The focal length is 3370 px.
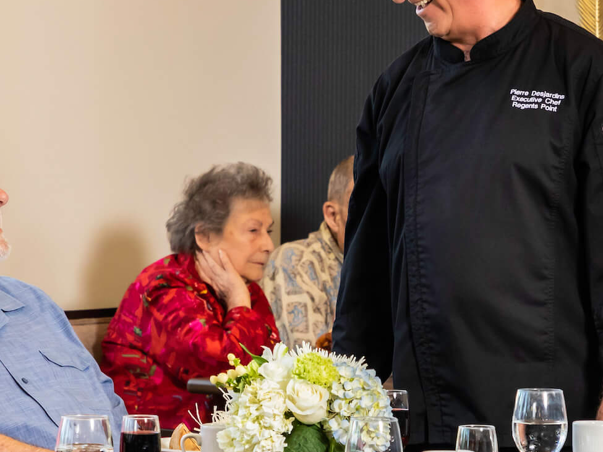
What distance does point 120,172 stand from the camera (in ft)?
38.2

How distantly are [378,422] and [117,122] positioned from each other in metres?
7.14

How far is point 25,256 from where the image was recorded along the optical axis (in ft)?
36.2

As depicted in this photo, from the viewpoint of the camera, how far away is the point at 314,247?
36.3 ft

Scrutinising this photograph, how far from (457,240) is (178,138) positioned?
5950mm

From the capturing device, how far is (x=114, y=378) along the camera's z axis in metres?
10.5

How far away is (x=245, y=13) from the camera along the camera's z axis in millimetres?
12436

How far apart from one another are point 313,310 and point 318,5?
1.93m

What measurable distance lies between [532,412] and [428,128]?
147 centimetres

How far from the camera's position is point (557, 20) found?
20.8 ft

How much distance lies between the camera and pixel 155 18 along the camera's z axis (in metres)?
11.9

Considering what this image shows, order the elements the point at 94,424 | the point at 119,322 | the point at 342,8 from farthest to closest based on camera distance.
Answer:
1. the point at 342,8
2. the point at 119,322
3. the point at 94,424

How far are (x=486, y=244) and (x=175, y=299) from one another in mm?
4329

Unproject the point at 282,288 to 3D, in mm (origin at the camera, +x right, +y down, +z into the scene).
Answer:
(-60, 203, 10950)

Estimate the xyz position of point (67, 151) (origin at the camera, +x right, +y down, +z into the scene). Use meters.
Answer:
(-0.79, -0.25, 11.32)

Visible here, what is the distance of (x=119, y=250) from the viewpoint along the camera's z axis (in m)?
11.7

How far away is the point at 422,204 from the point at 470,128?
169 mm

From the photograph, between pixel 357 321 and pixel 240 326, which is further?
pixel 240 326

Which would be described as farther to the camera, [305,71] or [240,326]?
[305,71]

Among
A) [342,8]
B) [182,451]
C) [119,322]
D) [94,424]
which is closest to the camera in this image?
[94,424]

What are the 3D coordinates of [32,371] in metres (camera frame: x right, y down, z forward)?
(-0.53, 0.29, 6.67)

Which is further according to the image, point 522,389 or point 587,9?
point 587,9

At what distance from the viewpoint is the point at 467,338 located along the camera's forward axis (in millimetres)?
6087
